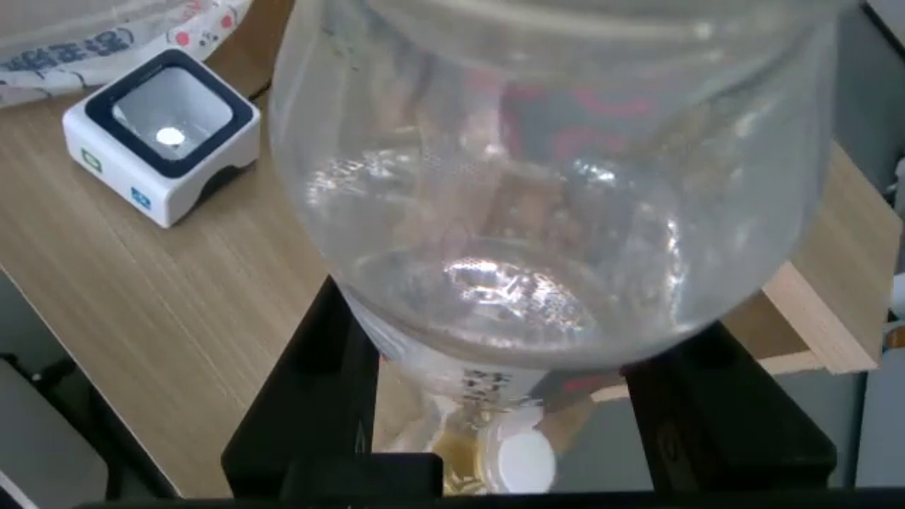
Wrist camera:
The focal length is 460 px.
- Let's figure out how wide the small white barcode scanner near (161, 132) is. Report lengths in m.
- Around 0.121 m, I'd say.
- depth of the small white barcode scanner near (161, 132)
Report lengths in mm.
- Its depth is about 348 mm.
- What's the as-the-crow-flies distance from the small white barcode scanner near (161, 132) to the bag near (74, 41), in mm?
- Just about 150 mm.
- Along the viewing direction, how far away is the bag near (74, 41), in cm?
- Looks like 39.9 cm.
